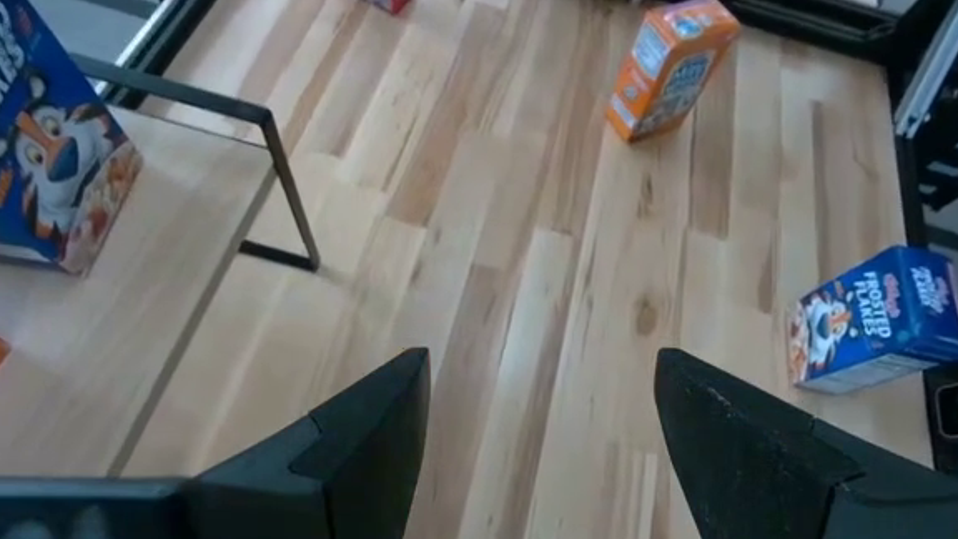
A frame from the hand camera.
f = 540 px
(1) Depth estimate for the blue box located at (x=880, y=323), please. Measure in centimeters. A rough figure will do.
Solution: 36
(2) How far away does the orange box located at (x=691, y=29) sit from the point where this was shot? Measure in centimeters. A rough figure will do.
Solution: 43
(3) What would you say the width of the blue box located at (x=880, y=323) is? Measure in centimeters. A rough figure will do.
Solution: 8
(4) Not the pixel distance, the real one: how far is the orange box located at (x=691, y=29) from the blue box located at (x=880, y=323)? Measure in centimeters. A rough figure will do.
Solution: 26
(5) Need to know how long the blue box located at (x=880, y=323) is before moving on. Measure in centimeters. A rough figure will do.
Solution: 12
